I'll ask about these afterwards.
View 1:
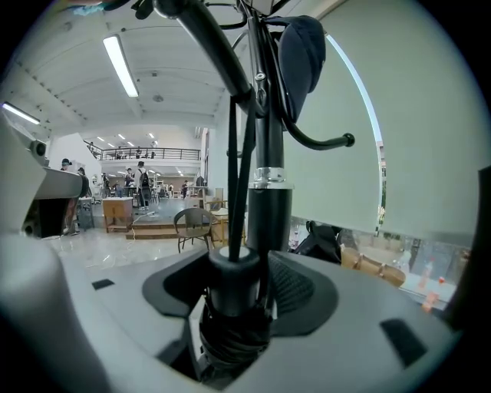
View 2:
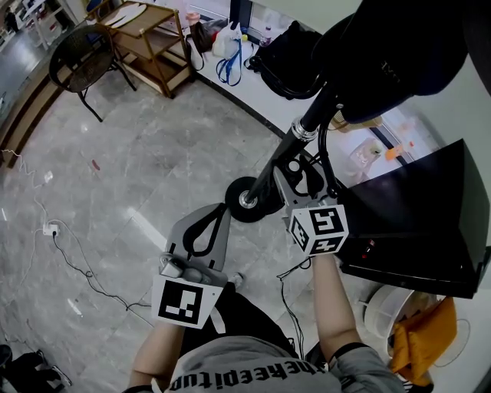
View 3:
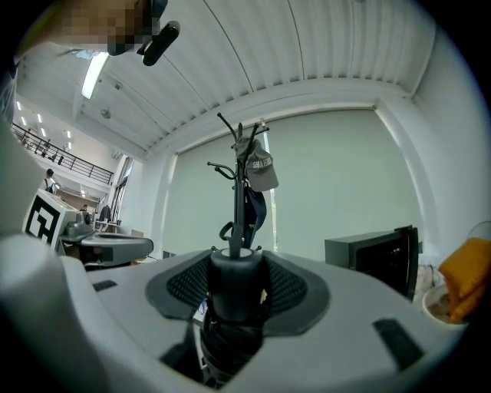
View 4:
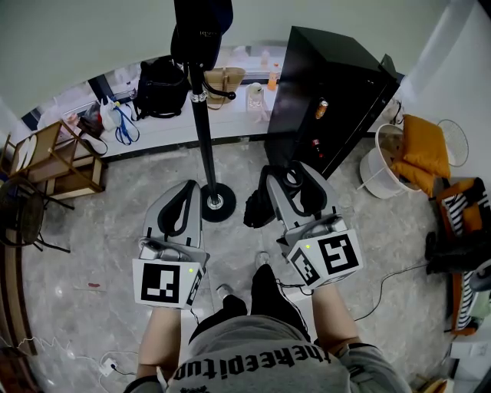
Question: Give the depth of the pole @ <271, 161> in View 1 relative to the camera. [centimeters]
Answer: 10.9 centimeters

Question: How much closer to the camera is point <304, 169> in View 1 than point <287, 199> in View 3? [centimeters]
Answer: 29.2 centimeters

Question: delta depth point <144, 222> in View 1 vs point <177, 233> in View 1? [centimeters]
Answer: 78.1 centimeters

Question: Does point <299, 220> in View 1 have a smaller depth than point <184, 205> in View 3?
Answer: yes

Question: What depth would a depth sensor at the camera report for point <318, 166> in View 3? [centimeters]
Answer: 105.6 centimeters

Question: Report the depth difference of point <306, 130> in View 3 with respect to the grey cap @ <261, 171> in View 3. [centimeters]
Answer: 75.4 centimeters

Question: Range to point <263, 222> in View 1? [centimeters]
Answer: 10.6 centimeters

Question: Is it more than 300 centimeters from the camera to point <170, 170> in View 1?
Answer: yes

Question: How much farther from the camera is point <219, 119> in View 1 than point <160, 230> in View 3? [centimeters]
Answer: 71.5 centimeters

